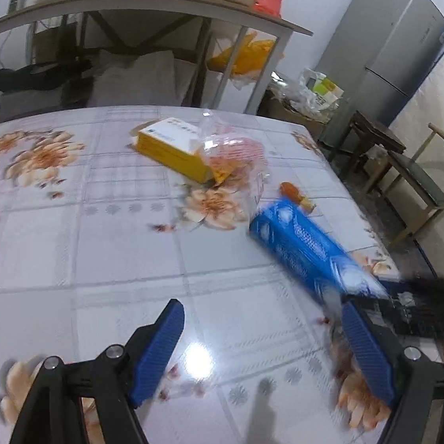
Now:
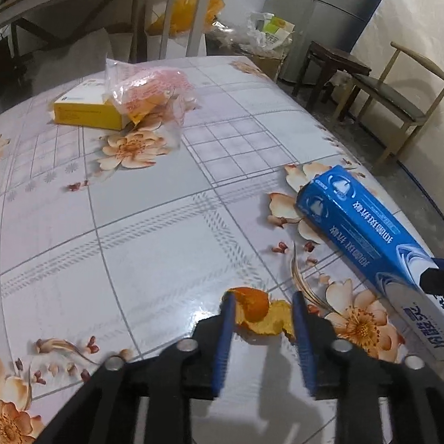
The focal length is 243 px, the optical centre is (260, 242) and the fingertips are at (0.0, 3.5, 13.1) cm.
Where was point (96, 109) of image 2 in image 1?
[184, 156]
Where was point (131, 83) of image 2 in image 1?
[220, 141]
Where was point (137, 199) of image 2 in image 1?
[220, 258]
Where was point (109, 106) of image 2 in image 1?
[197, 158]
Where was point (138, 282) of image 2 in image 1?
[220, 329]
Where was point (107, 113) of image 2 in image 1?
[193, 164]
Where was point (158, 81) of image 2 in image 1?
[243, 147]
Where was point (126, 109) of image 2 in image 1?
[210, 164]
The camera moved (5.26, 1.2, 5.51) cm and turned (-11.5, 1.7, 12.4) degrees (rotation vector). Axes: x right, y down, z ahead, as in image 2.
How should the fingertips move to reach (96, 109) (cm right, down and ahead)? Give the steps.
In image 1: (184, 156)
Lens distortion: too large to triangulate
Estimated depth ≈ 18.9 cm
Right of the camera ≈ -17.9 cm
Down from the camera ≈ -14.5 cm
From the fingertips = (right, down, depth) - fingertips = (-17.9, -14.5, 18.9) - (0.0, 3.5, 13.1) = (-17.9, -18.0, 5.8) cm
Between the fingers? no
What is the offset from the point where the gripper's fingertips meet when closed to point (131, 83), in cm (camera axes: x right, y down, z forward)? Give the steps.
In image 1: (220, 141)
Lens distortion: too large to triangulate
Estimated depth ≈ 18.4 cm
Right of the camera ≈ -13.3 cm
Down from the camera ≈ -16.4 cm
From the fingertips = (right, down, depth) - fingertips = (-13.3, -16.4, 18.4) - (0.0, 3.5, 13.1) = (-13.3, -19.9, 5.3) cm
Between the fingers? no
